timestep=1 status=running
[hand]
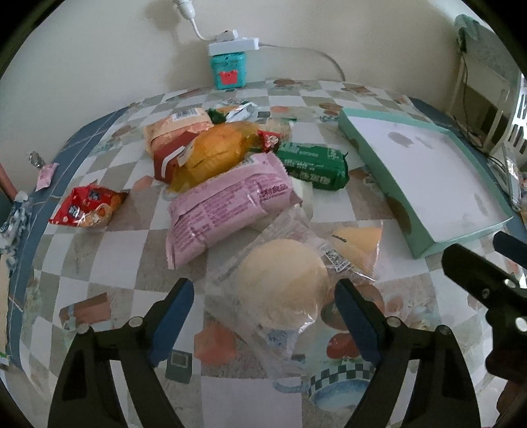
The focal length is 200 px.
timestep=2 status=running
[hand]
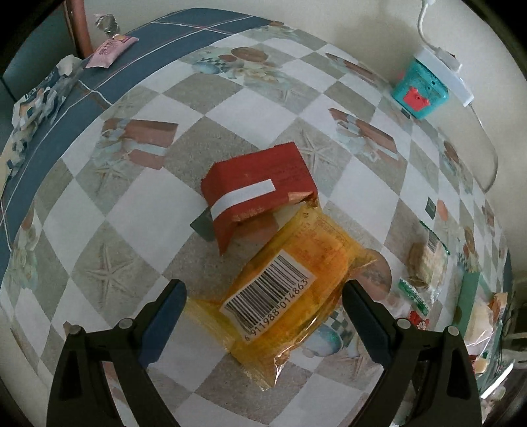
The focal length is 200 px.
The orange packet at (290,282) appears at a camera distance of 3.9 inches.
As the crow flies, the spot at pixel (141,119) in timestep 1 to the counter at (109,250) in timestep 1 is 13.0 inches.
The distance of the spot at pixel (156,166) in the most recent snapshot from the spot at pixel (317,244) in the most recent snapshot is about 5.2 inches.
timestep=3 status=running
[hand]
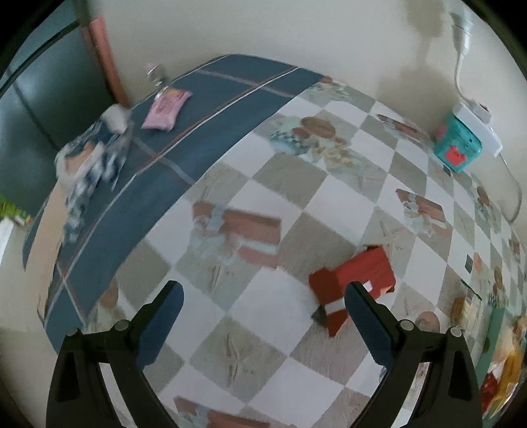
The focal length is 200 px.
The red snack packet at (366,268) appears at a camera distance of 5.9 inches.
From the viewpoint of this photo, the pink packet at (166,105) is 9.2 inches away.
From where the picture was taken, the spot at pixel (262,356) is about 5.7 inches away.
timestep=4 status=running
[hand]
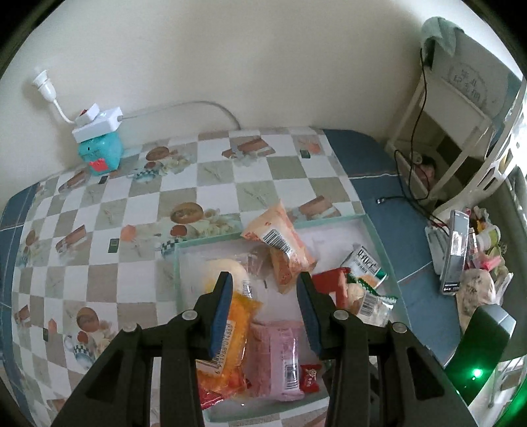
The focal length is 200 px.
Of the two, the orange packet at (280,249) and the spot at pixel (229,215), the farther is the spot at pixel (229,215).
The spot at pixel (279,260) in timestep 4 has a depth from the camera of 9.4 inches.
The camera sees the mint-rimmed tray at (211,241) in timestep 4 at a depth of 10.1 inches.
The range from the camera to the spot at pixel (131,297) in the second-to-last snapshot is 6.3 inches.
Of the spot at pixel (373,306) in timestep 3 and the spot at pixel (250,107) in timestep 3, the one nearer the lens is the spot at pixel (373,306) in timestep 3.
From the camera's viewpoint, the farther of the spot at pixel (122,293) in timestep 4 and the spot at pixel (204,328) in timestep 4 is the spot at pixel (122,293) in timestep 4.
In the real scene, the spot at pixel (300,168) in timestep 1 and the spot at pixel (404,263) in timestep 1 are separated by 5.1 inches, point to point.
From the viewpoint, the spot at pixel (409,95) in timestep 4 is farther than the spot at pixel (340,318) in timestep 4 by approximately 11.5 inches.
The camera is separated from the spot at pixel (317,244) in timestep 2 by 4.1 inches.
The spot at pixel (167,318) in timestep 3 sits 3.3 inches from the camera.
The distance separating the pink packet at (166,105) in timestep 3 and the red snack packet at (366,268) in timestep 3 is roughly 12.8 inches.
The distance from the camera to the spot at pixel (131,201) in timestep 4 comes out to 11.7 inches.
